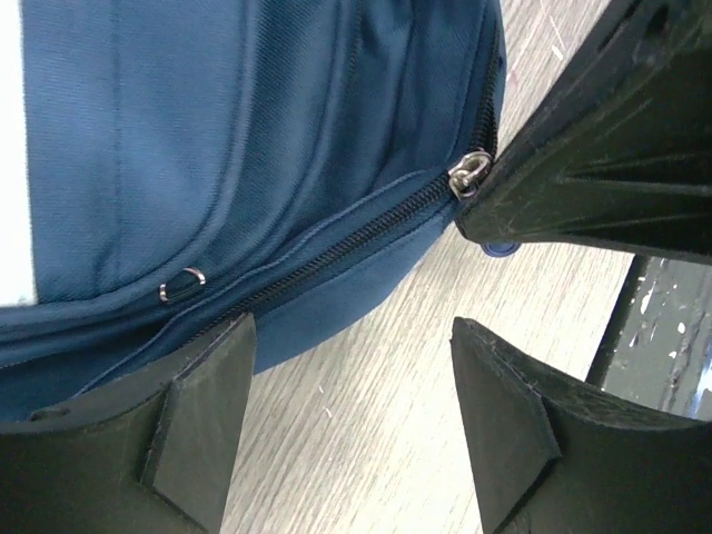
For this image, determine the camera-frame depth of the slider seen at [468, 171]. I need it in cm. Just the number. 14.8
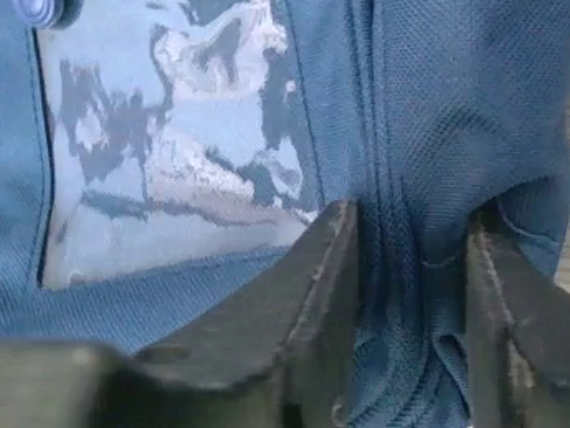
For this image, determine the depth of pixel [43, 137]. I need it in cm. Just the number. 20.7
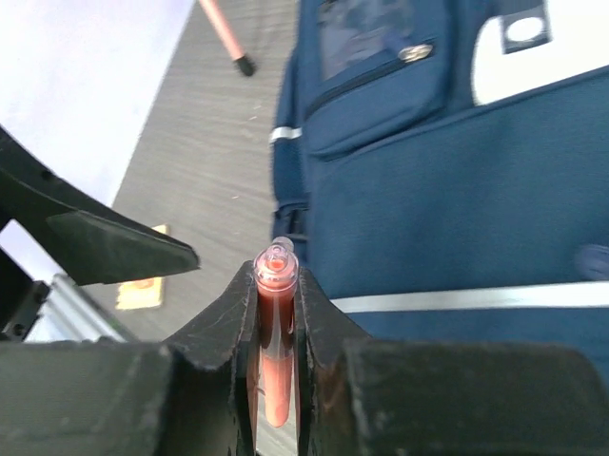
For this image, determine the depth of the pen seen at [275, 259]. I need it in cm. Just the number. 11.7
